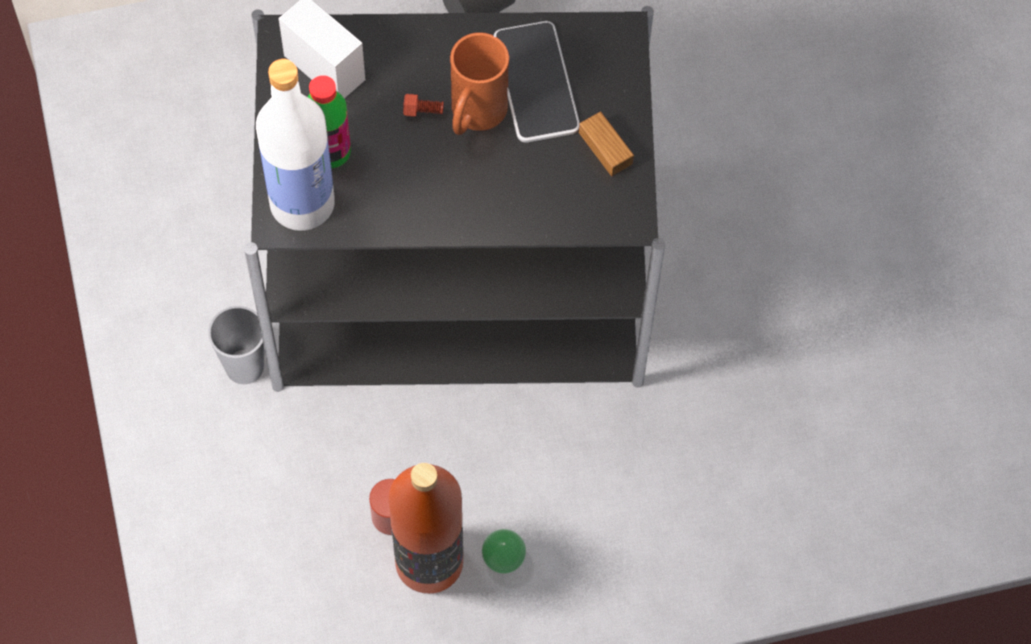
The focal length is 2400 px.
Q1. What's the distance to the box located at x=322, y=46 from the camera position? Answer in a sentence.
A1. The picture puts the box located at x=322, y=46 at a depth of 281cm.

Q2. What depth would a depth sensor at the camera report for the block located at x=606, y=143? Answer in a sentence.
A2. From the viewpoint of this photo, the block located at x=606, y=143 is 284cm away.

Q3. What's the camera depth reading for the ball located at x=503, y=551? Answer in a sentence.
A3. From the lens, the ball located at x=503, y=551 is about 303cm away.

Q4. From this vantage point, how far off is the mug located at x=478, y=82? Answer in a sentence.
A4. The depth of the mug located at x=478, y=82 is 277cm.

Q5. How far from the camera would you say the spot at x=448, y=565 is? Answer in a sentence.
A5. Seen from the camera, the spot at x=448, y=565 lies at a depth of 298cm.

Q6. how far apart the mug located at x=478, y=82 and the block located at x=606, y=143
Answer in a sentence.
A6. Between the mug located at x=478, y=82 and the block located at x=606, y=143, the distance is 18cm.

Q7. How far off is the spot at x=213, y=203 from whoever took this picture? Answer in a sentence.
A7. From where the picture was taken, the spot at x=213, y=203 is about 329cm away.

